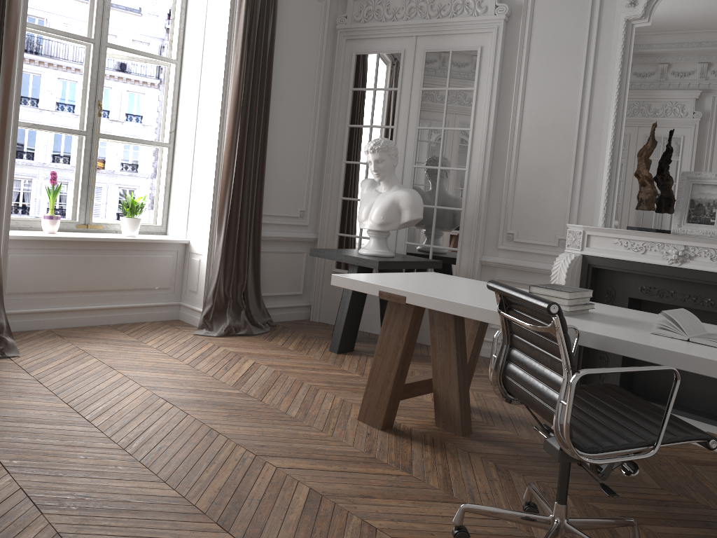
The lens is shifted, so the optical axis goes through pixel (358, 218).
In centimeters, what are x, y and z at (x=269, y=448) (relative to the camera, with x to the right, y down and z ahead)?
(-40, 104, 281)

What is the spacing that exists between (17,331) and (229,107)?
2.26 meters

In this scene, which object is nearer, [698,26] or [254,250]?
[698,26]

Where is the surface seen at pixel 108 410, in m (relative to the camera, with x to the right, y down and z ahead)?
(-1.25, 0.95, 3.09)

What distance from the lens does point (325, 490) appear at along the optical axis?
8.08 ft

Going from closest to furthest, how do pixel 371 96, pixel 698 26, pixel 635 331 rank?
1. pixel 635 331
2. pixel 698 26
3. pixel 371 96

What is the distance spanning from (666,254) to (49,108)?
6824 mm

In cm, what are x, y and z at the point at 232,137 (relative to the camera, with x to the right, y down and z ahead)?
(-102, -65, 500)

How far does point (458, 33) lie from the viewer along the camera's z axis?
5.17m

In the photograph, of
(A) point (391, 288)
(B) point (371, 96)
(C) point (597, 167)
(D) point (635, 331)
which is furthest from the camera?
(B) point (371, 96)

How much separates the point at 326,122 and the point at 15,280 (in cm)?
291

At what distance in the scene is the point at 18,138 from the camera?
7219mm

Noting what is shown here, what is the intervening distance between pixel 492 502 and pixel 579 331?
0.78 m

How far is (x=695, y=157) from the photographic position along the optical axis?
4.16 meters

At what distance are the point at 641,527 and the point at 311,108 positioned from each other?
14.0 feet

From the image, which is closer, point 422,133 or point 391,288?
point 391,288

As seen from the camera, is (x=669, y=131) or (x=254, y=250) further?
(x=254, y=250)

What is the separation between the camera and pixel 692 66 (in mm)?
4207

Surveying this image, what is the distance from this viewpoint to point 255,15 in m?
5.03

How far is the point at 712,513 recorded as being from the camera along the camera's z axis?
2.59m

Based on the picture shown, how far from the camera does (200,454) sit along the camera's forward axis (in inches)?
106

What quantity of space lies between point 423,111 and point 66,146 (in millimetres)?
4707

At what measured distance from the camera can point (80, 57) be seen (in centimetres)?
759
